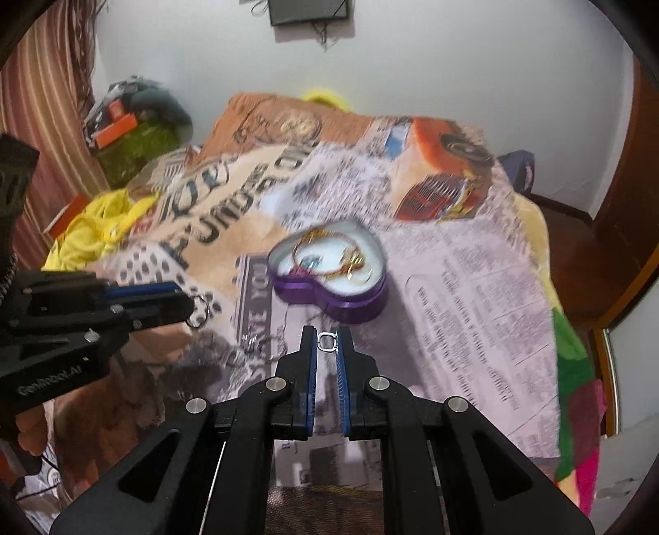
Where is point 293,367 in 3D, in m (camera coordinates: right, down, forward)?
(-0.010, 0.035, 0.089)

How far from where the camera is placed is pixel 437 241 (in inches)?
9.87

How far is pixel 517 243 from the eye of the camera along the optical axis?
25.7 centimetres

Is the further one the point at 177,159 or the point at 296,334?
the point at 177,159

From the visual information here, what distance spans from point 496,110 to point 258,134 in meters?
1.30

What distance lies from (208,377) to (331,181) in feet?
0.88

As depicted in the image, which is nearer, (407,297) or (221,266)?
(407,297)

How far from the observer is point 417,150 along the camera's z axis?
1.671 feet

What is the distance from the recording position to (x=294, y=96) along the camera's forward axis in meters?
1.17

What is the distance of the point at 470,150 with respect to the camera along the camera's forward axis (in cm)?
49.1

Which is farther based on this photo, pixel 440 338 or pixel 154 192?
pixel 154 192

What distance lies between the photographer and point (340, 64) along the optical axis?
3.231 feet

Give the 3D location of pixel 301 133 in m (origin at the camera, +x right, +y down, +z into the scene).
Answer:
(-0.046, -0.318, 0.522)

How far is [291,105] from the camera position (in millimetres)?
557

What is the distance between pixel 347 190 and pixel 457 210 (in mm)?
158

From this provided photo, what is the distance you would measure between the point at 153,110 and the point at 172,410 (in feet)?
5.71

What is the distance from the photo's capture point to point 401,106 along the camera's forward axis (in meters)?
1.10

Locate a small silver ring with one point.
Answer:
(328, 342)
